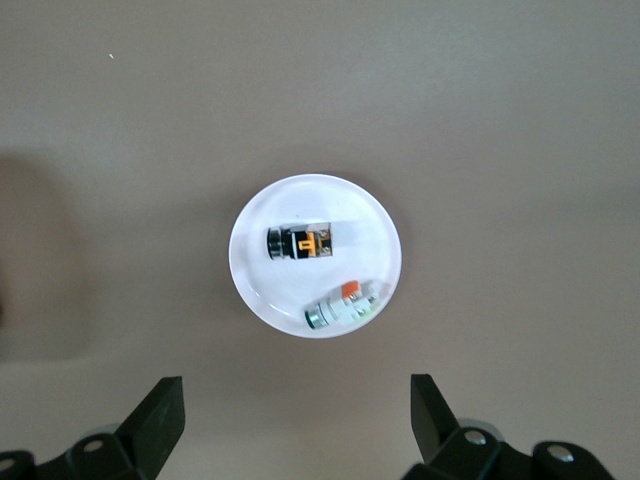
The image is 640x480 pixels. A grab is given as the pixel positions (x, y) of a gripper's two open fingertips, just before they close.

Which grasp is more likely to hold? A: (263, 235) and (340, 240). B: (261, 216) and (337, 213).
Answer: A

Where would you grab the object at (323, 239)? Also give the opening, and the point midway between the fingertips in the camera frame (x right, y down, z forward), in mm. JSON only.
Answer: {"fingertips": [[299, 216], [303, 260]], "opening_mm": 50, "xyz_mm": [-22, -3, 418]}

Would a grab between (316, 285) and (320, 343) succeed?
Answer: Yes

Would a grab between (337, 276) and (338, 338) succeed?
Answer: Yes

